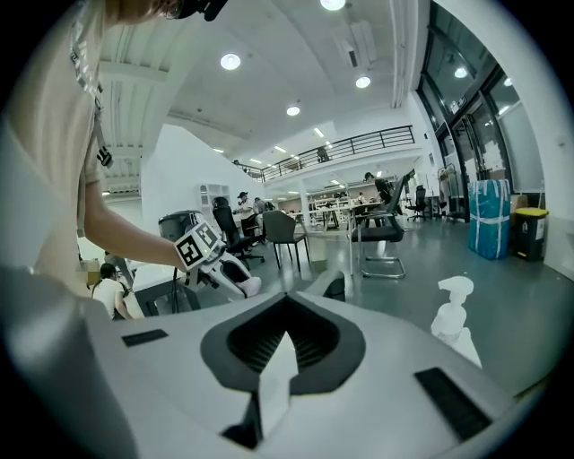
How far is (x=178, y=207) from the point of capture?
2.617 metres

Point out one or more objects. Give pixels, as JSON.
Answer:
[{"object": "white spray bottle", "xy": [452, 316]}]

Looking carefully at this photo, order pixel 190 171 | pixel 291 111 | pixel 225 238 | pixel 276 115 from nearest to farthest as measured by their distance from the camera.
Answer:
1. pixel 225 238
2. pixel 190 171
3. pixel 291 111
4. pixel 276 115

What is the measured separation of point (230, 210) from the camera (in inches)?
70.80

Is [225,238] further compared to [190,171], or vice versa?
[190,171]

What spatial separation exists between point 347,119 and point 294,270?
6.852 m

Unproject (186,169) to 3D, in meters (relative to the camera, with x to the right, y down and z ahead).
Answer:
(-2.559, -1.447, 2.852)

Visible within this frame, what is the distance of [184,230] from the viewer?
72.65 inches

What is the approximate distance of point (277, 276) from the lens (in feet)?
5.445

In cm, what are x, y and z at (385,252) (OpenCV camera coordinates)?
(150.9, 40.0, 180.9)

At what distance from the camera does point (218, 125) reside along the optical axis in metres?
5.540

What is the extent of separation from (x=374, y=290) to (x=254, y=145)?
9.362 metres

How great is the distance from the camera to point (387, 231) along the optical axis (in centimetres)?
119.0

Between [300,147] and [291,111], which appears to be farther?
[300,147]

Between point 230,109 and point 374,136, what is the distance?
6233 millimetres

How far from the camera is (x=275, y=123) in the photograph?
5.979 meters

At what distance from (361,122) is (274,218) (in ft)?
20.899

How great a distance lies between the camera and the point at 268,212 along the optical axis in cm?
159.6
